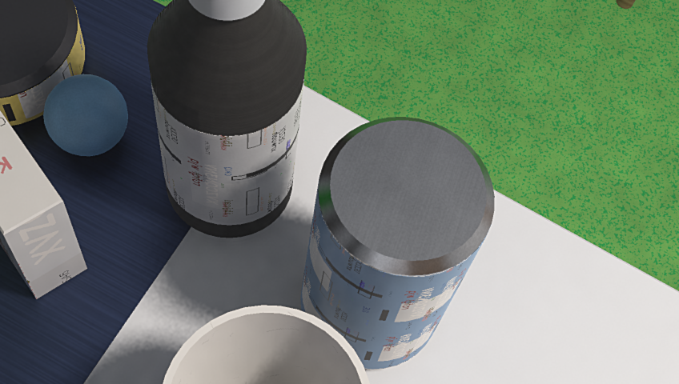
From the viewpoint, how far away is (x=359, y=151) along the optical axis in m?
0.362

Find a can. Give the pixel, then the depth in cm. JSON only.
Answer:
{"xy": [394, 234], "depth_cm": 34.8}

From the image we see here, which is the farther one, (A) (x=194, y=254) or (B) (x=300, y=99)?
(A) (x=194, y=254)

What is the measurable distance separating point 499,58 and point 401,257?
1196mm

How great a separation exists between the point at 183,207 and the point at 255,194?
0.139 feet

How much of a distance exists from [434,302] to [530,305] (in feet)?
0.359

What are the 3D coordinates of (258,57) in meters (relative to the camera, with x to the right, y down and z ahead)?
(-0.030, -0.050, 0.364)

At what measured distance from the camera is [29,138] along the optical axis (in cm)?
48.9

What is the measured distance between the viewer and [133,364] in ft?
1.450

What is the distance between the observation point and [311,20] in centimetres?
149.6

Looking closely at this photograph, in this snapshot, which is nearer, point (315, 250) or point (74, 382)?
point (315, 250)

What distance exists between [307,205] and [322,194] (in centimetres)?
13.1

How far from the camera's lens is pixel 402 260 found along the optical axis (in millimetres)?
344

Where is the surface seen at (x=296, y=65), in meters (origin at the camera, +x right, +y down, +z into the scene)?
(-0.017, -0.050, 0.381)

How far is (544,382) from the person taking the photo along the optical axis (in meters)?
0.456

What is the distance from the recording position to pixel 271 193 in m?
0.447

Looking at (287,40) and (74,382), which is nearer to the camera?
(287,40)

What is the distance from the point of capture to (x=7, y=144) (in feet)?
1.326
